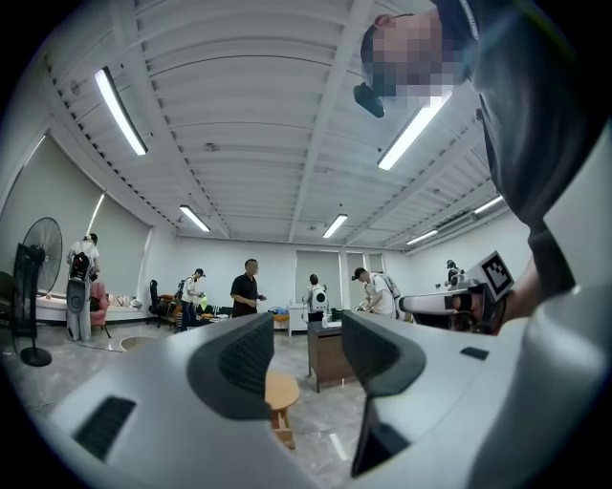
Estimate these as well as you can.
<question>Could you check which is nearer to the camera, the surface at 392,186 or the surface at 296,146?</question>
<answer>The surface at 296,146</answer>
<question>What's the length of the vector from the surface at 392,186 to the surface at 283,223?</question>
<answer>8.9 feet</answer>
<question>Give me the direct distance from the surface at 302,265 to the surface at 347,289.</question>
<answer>5.8 feet</answer>
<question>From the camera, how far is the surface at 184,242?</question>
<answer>13.0 feet</answer>
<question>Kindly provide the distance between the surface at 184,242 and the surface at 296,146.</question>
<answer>15.5 feet</answer>
